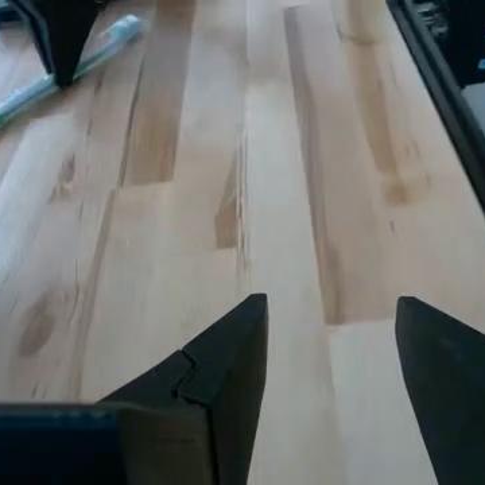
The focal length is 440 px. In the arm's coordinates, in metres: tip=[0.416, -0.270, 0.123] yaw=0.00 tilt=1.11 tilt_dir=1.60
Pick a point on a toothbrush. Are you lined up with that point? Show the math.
Toothbrush: pixel (124, 28)
Spot straight below the gripper: (330, 455)
Error right in the image ≈ -0.180 m
Error up in the image ≈ 0.388 m
Image right, in the arm's axes = (cos(yaw), sin(yaw)) = (cos(0.00), sin(0.00)) = (1.000, 0.000)
Image up, in the arm's axes = (-sin(yaw), cos(yaw)) = (0.000, 1.000)
Move = error right · image right + error up · image up = -0.180 · (1.000, 0.000) + 0.388 · (0.000, 1.000) = (-0.180, 0.388) m
Target = tip + move = (0.416, -0.270) + (-0.180, 0.388) = (0.236, 0.118) m
Distance to move = √((-0.180)² + 0.388²) = 0.428 m
Lined up (within 0.02 m)? 0.428 ≥ 0.02, so no
